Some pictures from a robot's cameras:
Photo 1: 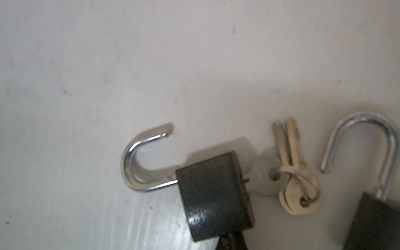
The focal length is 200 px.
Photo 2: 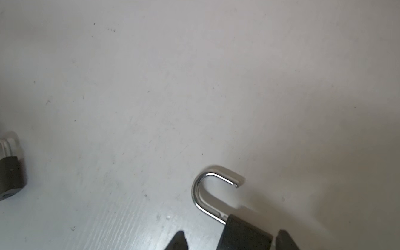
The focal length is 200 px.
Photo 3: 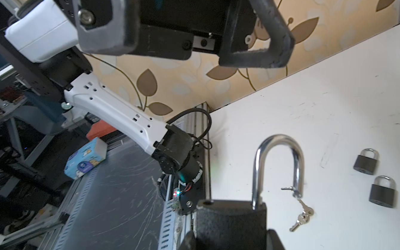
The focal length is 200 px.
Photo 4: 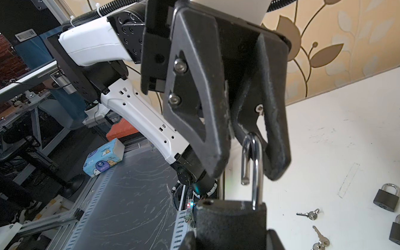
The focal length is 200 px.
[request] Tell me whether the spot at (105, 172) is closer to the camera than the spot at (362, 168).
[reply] no
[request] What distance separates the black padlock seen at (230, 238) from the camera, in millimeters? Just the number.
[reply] 86
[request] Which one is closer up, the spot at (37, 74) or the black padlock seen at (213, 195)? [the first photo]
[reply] black padlock seen at (213, 195)
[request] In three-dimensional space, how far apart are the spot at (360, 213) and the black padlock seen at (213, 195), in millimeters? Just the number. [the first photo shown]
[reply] 63
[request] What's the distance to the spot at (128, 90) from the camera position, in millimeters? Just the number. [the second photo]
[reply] 174
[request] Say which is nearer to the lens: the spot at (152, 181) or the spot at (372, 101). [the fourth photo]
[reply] spot at (372, 101)
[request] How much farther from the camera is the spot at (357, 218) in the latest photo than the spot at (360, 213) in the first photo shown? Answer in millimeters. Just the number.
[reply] 254
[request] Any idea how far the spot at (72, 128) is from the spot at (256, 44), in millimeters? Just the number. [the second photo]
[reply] 168
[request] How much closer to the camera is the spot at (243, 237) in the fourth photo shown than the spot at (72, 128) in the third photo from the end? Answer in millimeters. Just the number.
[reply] 108
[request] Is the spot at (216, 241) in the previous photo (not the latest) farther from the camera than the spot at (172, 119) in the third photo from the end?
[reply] no
